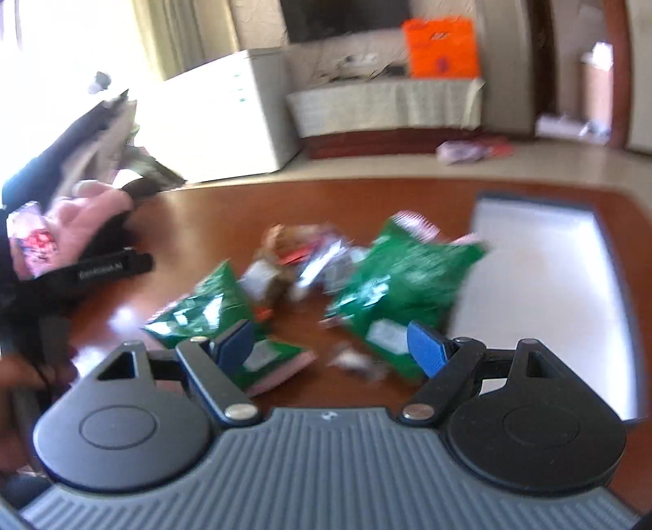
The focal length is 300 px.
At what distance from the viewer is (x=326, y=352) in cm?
24.5

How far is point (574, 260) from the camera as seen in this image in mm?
258

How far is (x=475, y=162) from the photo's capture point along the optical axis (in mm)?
1610

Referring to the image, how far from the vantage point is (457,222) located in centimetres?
37.0

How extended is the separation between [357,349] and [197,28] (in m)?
2.838

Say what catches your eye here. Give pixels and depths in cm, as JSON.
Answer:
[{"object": "large green bag", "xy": [403, 277], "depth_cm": 21.2}, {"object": "smaller green bag", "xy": [200, 306], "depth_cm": 22.7}, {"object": "brown table", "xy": [407, 195], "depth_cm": 45.0}]

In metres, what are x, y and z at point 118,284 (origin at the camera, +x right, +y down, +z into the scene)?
(-0.345, 0.057, 0.397)

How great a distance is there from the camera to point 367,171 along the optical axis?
5.686 feet

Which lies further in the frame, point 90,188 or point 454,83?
point 454,83

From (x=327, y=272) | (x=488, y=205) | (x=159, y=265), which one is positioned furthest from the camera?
(x=159, y=265)

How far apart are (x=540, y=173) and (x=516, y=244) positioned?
1.532m

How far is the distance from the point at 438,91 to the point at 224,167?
1.503 meters

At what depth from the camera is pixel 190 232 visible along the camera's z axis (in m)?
0.489

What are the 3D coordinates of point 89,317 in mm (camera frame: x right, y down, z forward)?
(-367, 103, 339)

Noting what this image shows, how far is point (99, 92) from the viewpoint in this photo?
2.857 ft

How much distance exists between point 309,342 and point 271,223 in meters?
0.243

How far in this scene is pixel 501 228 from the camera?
0.328 metres

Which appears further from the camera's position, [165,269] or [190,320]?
[165,269]
